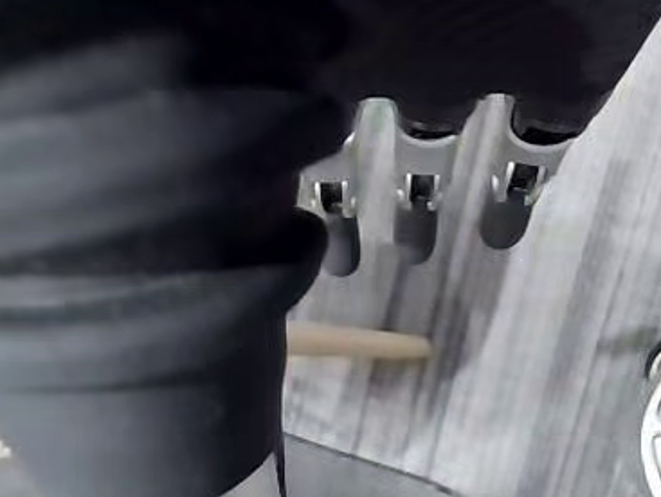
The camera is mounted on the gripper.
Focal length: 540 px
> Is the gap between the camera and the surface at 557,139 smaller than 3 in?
No
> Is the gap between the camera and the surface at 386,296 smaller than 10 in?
No
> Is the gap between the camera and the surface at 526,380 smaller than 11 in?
No
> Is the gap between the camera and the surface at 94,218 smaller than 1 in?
No
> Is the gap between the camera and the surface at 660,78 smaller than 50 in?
Yes
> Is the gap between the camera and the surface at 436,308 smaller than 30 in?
Yes
